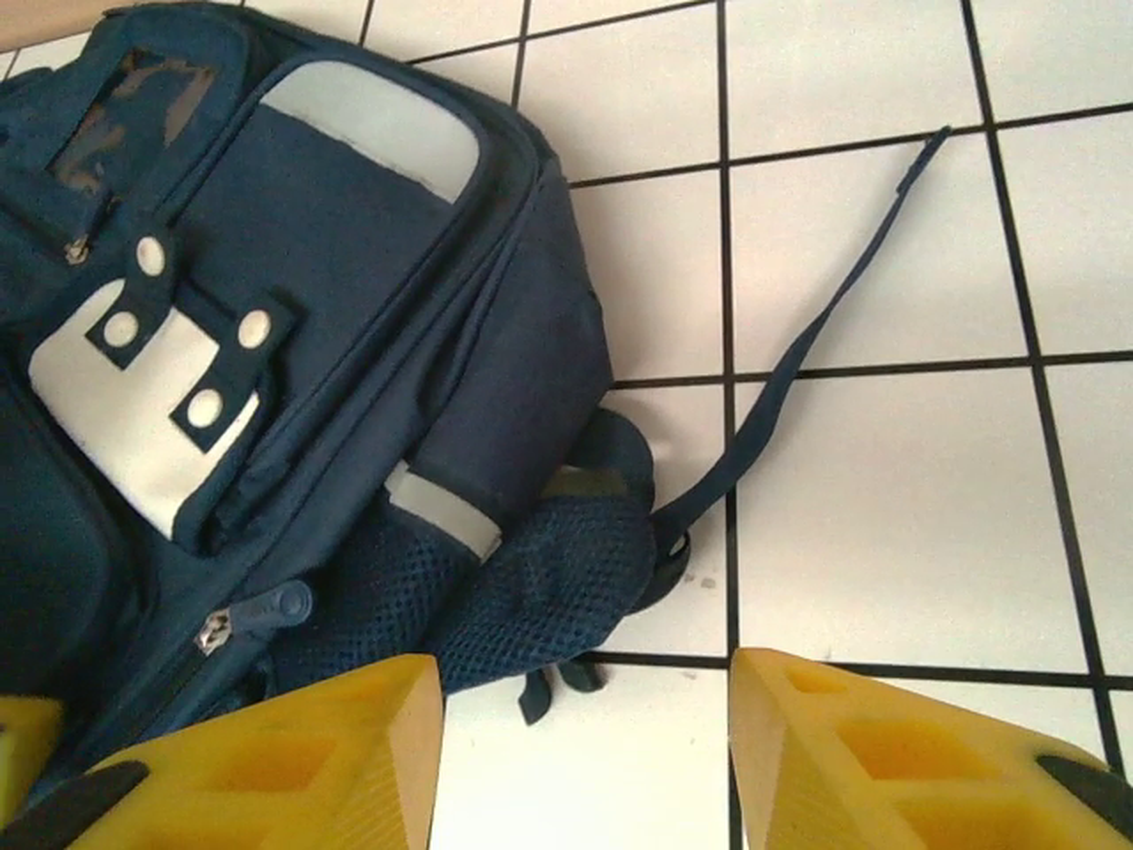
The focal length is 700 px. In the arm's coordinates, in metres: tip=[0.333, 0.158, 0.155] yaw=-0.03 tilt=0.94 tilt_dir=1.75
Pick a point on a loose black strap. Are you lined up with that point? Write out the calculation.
Loose black strap: at (799, 351)
Spot straight below the gripper: (705, 732)
Gap right in the picture ≈ 0.046 m
Gap up in the picture ≈ 0.120 m
Picture right, in the arm's axes = (cos(yaw), sin(yaw)) = (cos(-0.03), sin(-0.03)) = (1.000, -0.030)
Picture up, in the arm's axes = (-sin(yaw), cos(yaw)) = (0.030, 1.000)
Move = gap right × picture right + gap up × picture up = 0.046 × (1.000, -0.030) + 0.120 × (0.030, 1.000) = (0.050, 0.119) m
New position = tip + move = (0.333, 0.158) + (0.050, 0.119) = (0.383, 0.277) m
Length of the move = √(0.050² + 0.119²) = 0.129 m
Lined up (within 0.02 m)? 0.129 ≥ 0.02, so no
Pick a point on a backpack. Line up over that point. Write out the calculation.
Backpack: at (266, 353)
Spot straight below the gripper: (705, 732)
Gap right in the picture ≈ -0.128 m
Gap up in the picture ≈ 0.119 m
Picture right, in the arm's axes = (cos(yaw), sin(yaw)) = (cos(-0.03), sin(-0.03)) = (1.000, -0.030)
Picture up, in the arm's axes = (-sin(yaw), cos(yaw)) = (0.030, 1.000)
Move = gap right × picture right + gap up × picture up = -0.128 × (1.000, -0.030) + 0.119 × (0.030, 1.000) = (-0.124, 0.123) m
New position = tip + move = (0.333, 0.158) + (-0.124, 0.123) = (0.209, 0.281) m
Length of the move = √((-0.124)² + 0.123²) = 0.175 m
Lined up to begin with (within 0.02 m)? 0.175 ≥ 0.02, so no
